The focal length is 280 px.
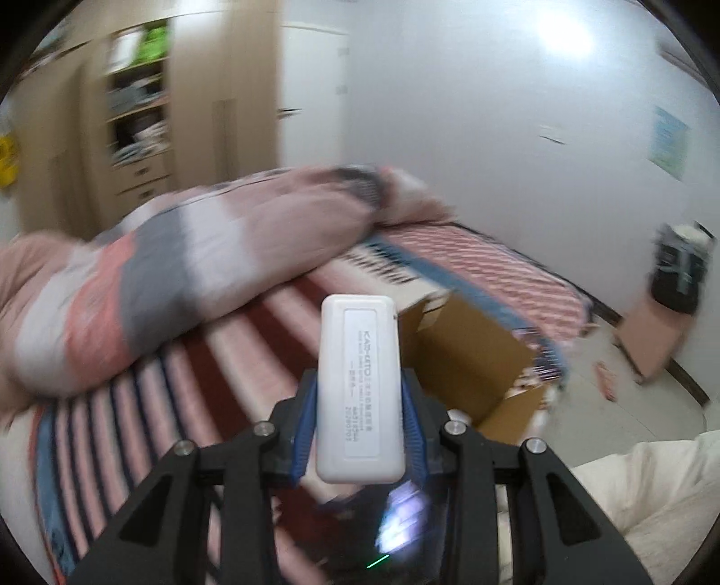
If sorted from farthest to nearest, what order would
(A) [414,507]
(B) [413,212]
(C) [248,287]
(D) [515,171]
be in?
(D) [515,171]
(B) [413,212]
(C) [248,287]
(A) [414,507]

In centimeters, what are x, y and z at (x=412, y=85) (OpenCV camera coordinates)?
(47.4, -193.4, 182.8)

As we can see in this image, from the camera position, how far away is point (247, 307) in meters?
0.59

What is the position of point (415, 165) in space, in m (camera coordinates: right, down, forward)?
(0.512, -1.270, 2.261)

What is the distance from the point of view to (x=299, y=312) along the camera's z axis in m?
0.58

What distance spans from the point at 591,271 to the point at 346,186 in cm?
183.7

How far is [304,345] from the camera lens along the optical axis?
50.0cm

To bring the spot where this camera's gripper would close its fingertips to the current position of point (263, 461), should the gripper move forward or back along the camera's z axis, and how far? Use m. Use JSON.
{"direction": "back", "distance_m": 0.062}

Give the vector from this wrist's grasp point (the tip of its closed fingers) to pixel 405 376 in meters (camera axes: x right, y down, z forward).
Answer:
(0.020, -0.004, -0.015)

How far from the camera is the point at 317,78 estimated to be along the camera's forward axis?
83.35 inches

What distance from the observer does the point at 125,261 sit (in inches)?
18.51

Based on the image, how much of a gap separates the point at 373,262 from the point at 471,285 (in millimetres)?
273

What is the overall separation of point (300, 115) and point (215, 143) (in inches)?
45.93

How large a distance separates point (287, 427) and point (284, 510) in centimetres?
30.3

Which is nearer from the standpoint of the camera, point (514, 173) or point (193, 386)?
point (193, 386)

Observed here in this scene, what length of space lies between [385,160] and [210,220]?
2.29m

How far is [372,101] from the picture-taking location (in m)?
2.22

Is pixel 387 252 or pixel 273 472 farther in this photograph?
pixel 387 252

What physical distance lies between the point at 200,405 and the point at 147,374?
16.7 cm

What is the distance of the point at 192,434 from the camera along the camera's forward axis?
1.117 ft

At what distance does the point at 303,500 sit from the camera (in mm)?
288

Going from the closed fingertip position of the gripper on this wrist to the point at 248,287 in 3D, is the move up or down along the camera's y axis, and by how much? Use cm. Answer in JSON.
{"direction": "up", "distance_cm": 7.1}

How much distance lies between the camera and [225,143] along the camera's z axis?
1576 mm

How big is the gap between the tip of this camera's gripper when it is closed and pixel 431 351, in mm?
274

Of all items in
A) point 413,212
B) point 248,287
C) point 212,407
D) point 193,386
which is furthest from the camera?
point 413,212

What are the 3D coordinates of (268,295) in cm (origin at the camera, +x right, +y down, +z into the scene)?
(-21.3, -2.2, 62.4)

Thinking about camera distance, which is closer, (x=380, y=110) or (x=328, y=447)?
(x=328, y=447)
